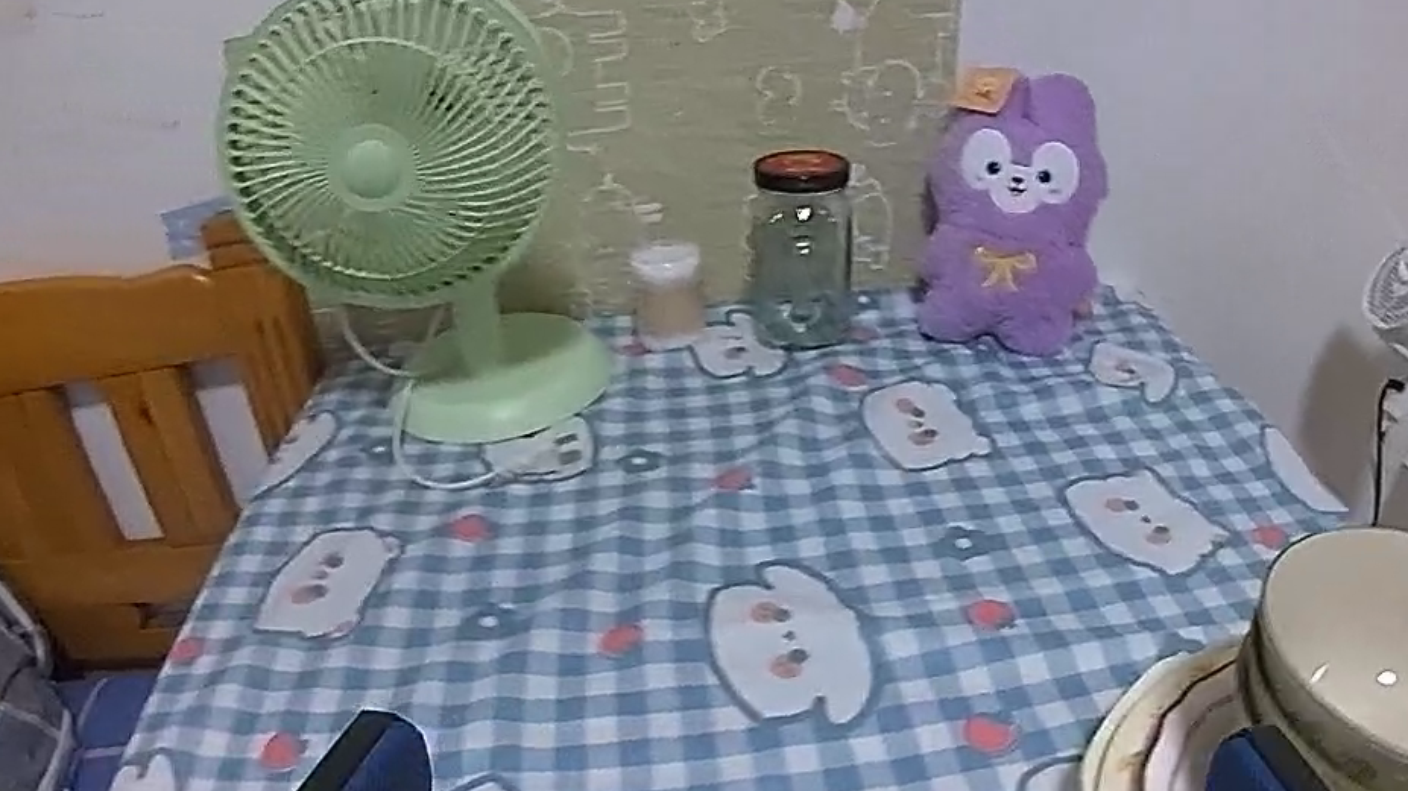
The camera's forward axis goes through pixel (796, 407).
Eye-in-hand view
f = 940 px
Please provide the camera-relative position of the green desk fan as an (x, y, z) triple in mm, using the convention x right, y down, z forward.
(-232, -187, 445)

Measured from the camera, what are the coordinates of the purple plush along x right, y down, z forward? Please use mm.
(155, -204, 677)

